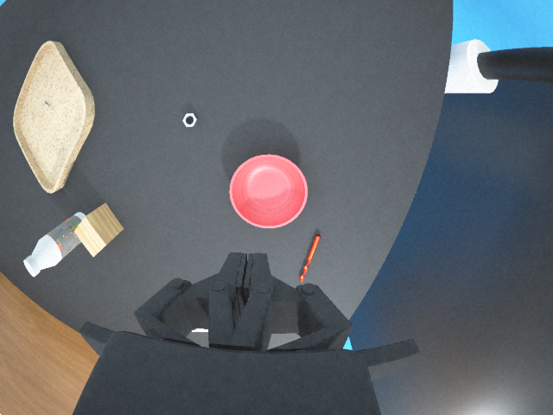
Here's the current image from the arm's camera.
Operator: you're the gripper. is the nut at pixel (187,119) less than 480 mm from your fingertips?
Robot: Yes.
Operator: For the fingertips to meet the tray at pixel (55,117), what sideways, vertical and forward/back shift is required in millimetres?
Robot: 367 mm left, then 120 mm up, then 190 mm forward.
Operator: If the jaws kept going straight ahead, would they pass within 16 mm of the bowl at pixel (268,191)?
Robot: No.
